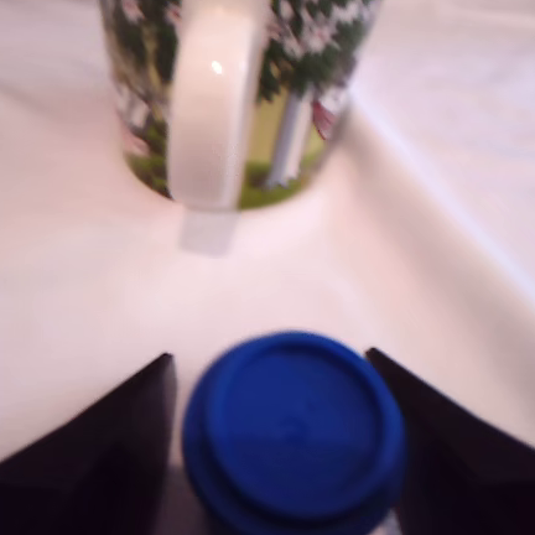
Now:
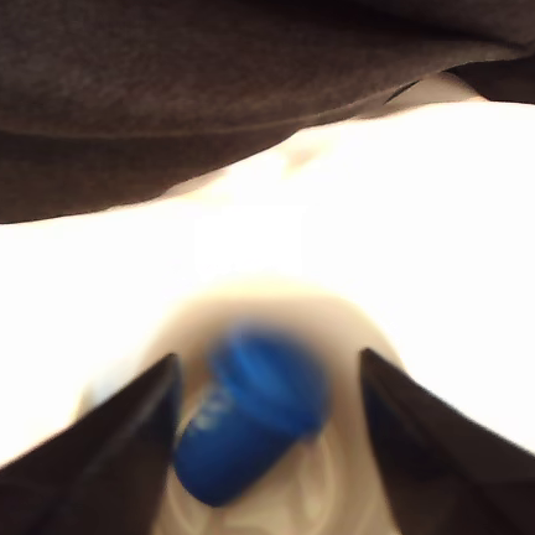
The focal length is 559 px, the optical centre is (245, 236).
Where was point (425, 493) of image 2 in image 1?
on the gripper
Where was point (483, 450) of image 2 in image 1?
on the gripper
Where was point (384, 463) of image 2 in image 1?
on the gripper
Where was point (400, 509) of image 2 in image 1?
on the gripper
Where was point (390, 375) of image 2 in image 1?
on the gripper
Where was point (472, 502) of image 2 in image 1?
on the gripper
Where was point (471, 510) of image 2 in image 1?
on the gripper
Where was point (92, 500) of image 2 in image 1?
on the gripper
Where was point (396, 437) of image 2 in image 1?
on the gripper
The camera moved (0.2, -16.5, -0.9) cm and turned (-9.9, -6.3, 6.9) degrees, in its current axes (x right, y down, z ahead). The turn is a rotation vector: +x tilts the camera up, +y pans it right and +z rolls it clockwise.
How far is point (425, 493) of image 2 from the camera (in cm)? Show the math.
Match in image 1: it moves with the camera, so can't triangulate
Estimated depth ≈ 9.2 cm
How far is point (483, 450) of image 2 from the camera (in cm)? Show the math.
Match in image 1: it moves with the camera, so can't triangulate
Estimated depth ≈ 8.5 cm
